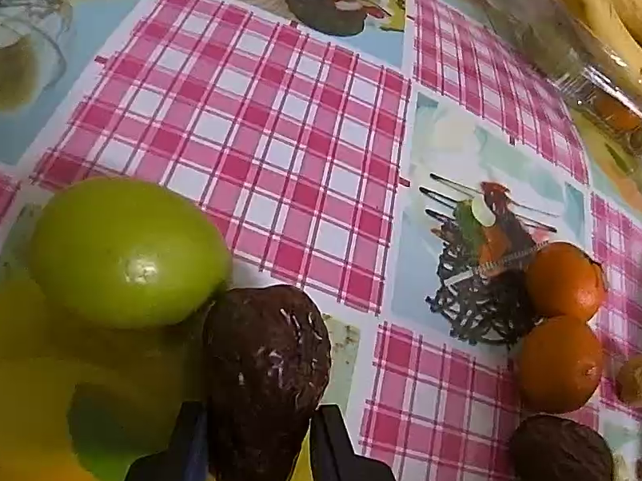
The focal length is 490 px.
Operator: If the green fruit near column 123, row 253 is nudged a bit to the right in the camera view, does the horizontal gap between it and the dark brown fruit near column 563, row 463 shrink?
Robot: yes
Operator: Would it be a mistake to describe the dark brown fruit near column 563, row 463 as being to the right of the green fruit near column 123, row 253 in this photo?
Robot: no
